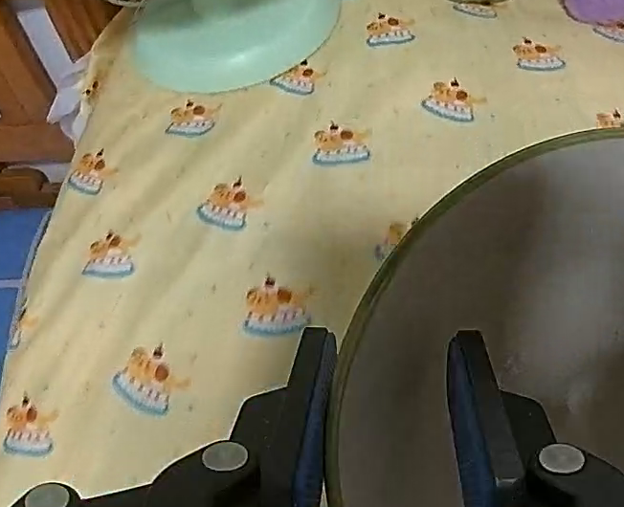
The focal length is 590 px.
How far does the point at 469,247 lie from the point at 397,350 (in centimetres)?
2.6

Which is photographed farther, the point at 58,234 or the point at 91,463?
the point at 58,234

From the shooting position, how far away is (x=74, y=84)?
0.553m

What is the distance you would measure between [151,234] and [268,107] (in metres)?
0.120

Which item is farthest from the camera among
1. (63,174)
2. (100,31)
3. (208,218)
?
(63,174)

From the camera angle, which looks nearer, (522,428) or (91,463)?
(522,428)

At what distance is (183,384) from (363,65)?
0.251 meters

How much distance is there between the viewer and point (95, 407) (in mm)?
303

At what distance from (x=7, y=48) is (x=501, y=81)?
1.771ft

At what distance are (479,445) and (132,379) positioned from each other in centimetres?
26.1

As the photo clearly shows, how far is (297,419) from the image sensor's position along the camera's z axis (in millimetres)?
92

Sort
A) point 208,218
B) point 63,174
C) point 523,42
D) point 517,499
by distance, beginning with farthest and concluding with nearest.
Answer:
1. point 63,174
2. point 523,42
3. point 208,218
4. point 517,499

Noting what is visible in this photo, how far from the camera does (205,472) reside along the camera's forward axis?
0.079 metres

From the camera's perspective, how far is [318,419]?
0.326ft

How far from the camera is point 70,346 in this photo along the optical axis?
322 mm

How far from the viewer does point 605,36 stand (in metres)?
0.393

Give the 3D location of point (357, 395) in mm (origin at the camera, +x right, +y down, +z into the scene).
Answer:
(8, 26, 105)

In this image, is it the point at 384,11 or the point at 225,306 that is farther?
the point at 384,11

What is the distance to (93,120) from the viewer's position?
0.418m

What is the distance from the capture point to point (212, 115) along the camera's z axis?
402 millimetres

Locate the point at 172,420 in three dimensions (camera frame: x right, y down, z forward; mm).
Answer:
(-74, 88, 295)

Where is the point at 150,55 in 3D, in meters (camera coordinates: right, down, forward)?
(-0.129, -0.150, 0.429)

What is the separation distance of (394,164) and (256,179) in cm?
8.7
